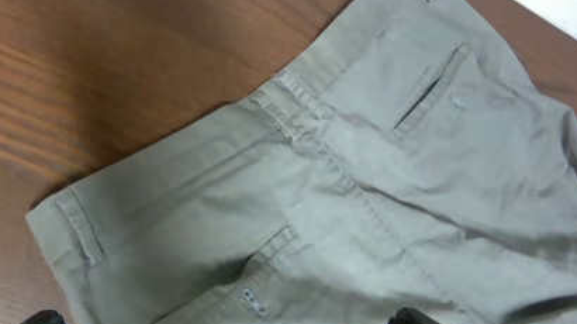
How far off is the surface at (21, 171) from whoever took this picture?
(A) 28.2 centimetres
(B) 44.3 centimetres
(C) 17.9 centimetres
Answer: A
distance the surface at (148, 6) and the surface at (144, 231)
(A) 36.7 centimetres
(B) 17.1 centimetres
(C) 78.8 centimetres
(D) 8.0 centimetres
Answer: B
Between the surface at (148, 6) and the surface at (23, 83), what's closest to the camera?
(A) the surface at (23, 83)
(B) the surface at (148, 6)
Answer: A
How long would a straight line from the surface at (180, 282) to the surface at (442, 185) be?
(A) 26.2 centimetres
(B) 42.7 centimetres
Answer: A
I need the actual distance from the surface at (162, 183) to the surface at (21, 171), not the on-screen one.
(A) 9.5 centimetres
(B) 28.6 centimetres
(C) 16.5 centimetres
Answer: A
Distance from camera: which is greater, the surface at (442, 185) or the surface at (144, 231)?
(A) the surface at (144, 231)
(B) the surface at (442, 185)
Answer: B
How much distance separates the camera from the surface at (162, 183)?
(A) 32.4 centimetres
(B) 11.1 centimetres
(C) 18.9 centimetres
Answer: A
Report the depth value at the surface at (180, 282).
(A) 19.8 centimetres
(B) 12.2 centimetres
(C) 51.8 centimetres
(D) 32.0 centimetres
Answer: D
